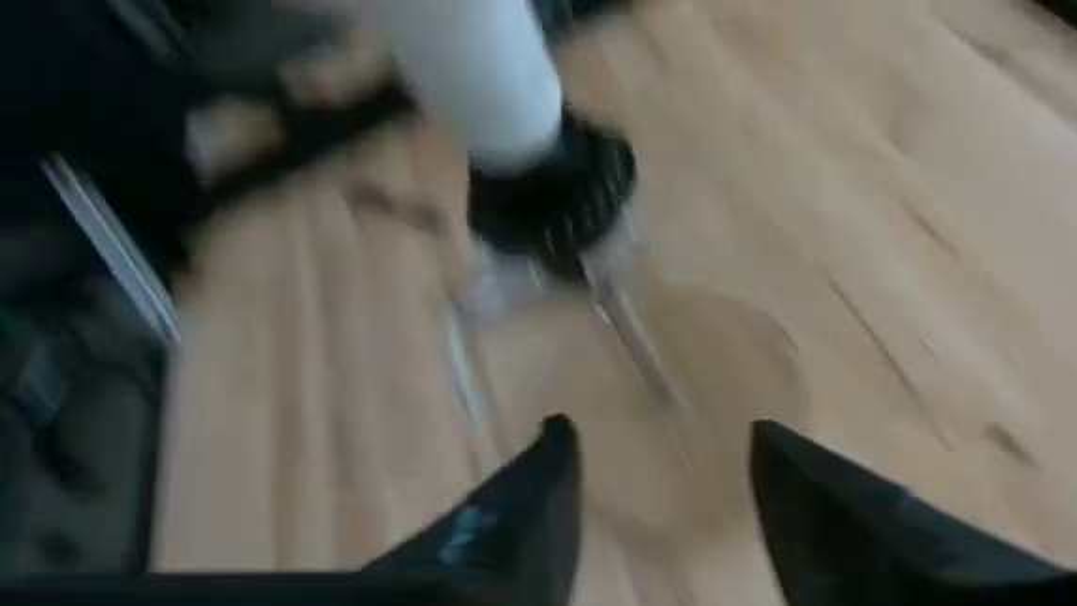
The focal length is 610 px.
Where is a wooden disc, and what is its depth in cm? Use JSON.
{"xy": [667, 454], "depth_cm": 34.5}
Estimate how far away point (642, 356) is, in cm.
35.6
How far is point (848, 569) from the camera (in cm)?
7.1
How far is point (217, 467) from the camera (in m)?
0.443
